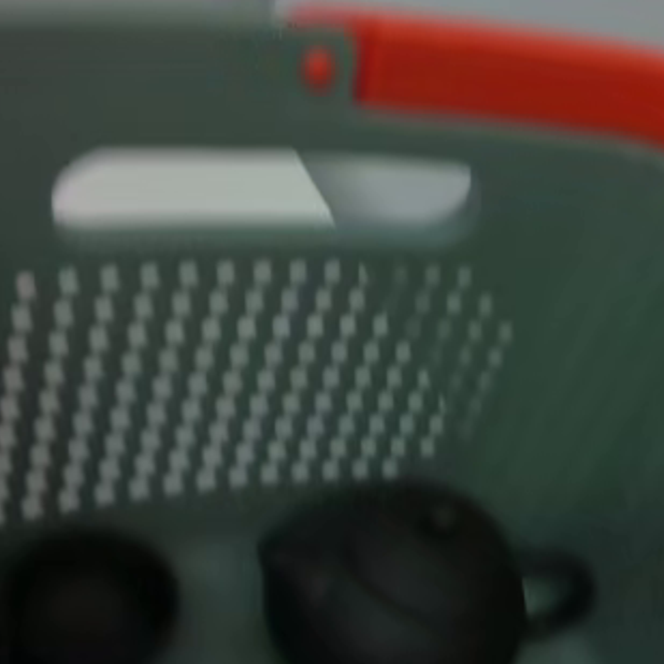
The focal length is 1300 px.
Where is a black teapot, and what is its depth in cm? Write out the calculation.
Location: (407, 598)
Endpoints: (270, 632), (521, 580)
Apparent size = sqrt((521 - 270)**2 + (632 - 580)**2) = 256 px
Actual size ~ 7.4 cm
Depth = focal length * actual size / apparent size = 1300 * 7.4 / 256 = 37.6 cm
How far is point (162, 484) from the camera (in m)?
0.384
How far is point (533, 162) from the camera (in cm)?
35.4
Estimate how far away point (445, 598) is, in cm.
36.7
